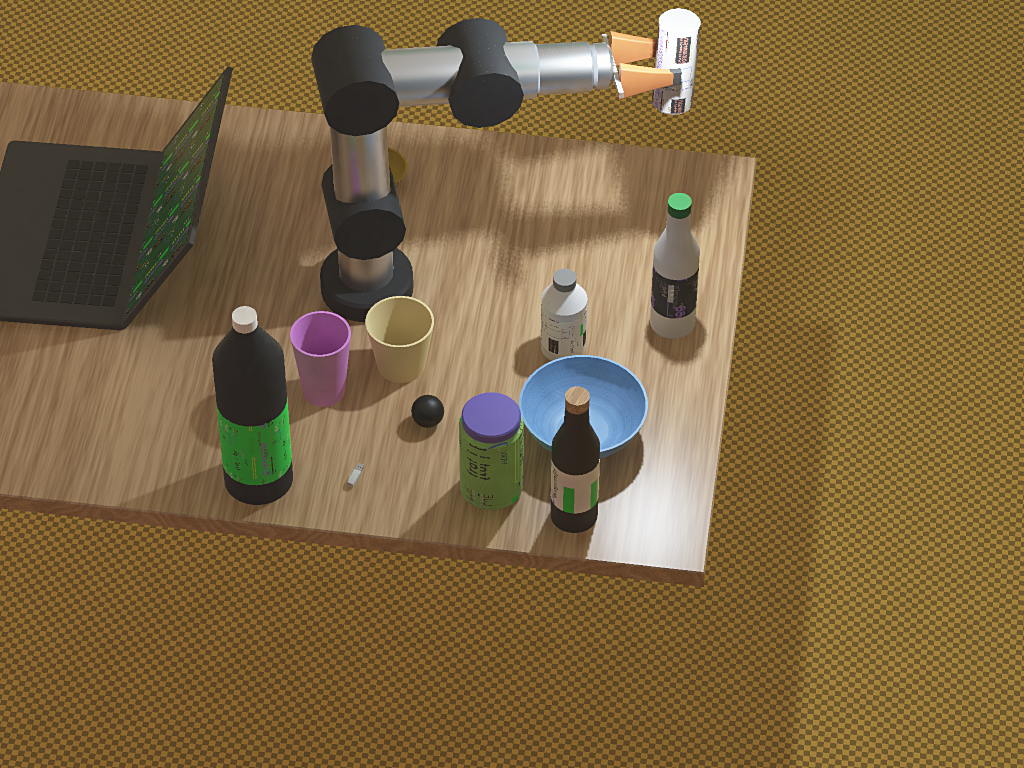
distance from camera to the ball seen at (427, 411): 4.22 m.
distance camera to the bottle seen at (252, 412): 4.03 m.
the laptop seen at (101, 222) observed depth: 4.47 m.
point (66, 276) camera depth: 4.40 m.
